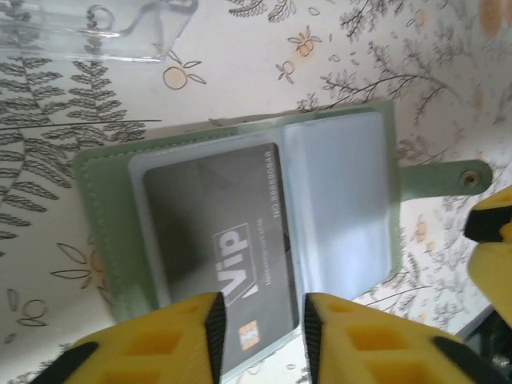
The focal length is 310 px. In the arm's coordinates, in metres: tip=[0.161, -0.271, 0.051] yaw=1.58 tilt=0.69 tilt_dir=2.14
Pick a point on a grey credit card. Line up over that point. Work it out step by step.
Grey credit card: at (200, 224)
Spot straight below the gripper: (222, 279)
Offset right in the image ≈ -0.008 m
Offset up in the image ≈ 0.022 m
Image right, in the arm's axes = (cos(yaw), sin(yaw)) = (cos(1.58), sin(1.58)) = (-0.009, 1.000)
Image up, in the arm's axes = (-sin(yaw), cos(yaw)) = (-1.000, -0.009)
Move = offset right · image right + offset up · image up = -0.008 · (-0.009, 1.000) + 0.022 · (-1.000, -0.009) = (-0.022, -0.008) m
Goal = tip + move = (0.161, -0.271) + (-0.022, -0.008) = (0.139, -0.279) m
Length of the move = √((-0.022)² + (-0.008)²) = 0.023 m
Lined up already (within 0.02 m)? 0.023 ≥ 0.02, so no
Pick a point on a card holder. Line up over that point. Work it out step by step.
Card holder: at (100, 224)
Spot straight below the gripper: (222, 279)
Offset right in the image ≈ -0.039 m
Offset up in the image ≈ 0.024 m
Image right, in the arm's axes = (cos(yaw), sin(yaw)) = (cos(1.58), sin(1.58)) = (-0.009, 1.000)
Image up, in the arm's axes = (-sin(yaw), cos(yaw)) = (-1.000, -0.009)
Move = offset right · image right + offset up · image up = -0.039 · (-0.009, 1.000) + 0.024 · (-1.000, -0.009) = (-0.024, -0.039) m
Goal = tip + move = (0.161, -0.271) + (-0.024, -0.039) = (0.137, -0.310) m
Length of the move = √((-0.024)² + (-0.039)²) = 0.046 m
Lined up already (within 0.02 m)? 0.046 ≥ 0.02, so no
